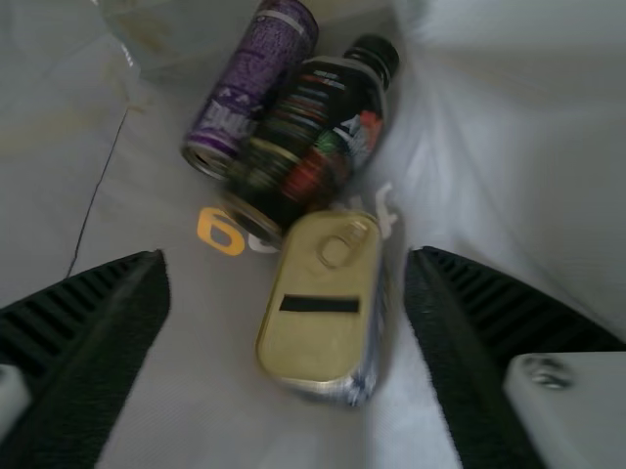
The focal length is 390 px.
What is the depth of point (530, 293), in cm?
8.7
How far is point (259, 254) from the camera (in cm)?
27.8
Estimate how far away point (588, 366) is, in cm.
6.3
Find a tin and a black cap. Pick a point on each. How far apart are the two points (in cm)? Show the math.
Tin: pixel (320, 332), depth ≈ 20.5 cm
Black cap: pixel (370, 49), depth ≈ 28.1 cm
Offset across the image ≈ 19.2 cm
Depth offset = 28.1 - 20.5 = 7.6 cm
Distance = √(offset across the image² + depth offset²) = √(19.2² + 7.6²) = 20.6 cm
